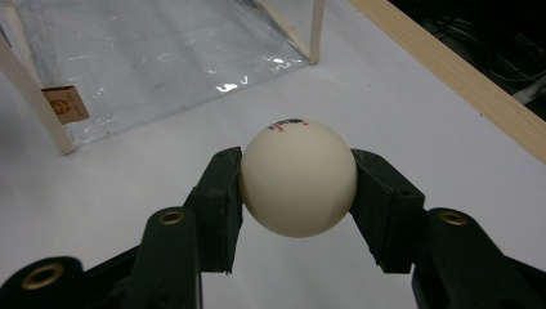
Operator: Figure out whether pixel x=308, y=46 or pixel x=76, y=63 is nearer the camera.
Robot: pixel x=76, y=63
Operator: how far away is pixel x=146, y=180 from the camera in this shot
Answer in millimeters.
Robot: 209
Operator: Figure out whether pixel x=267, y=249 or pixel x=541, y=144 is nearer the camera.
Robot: pixel x=267, y=249
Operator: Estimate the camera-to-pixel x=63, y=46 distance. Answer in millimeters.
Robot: 273
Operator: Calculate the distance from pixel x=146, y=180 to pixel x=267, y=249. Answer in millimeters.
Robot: 103
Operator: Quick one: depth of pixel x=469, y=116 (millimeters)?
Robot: 285
